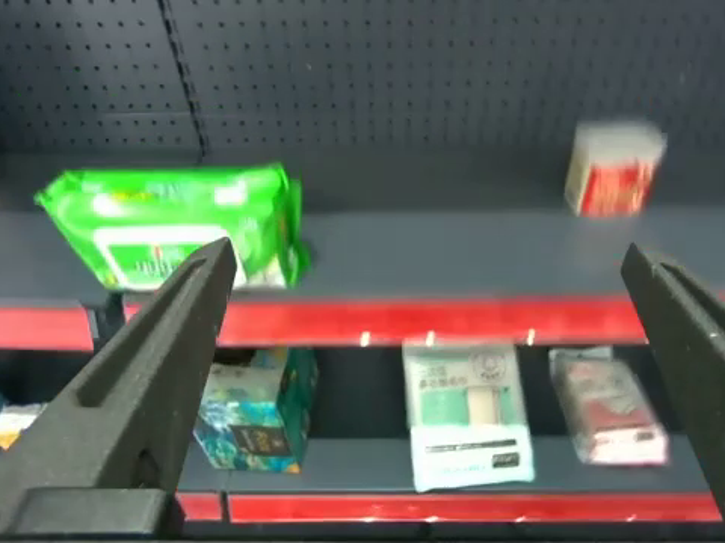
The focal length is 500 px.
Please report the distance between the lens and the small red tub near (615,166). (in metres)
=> 0.487 m
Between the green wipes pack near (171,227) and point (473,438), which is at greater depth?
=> point (473,438)
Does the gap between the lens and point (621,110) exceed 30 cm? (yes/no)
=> yes
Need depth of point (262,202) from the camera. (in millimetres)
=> 401 mm
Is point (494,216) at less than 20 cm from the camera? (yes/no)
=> no
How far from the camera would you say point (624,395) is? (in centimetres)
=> 76.8 cm
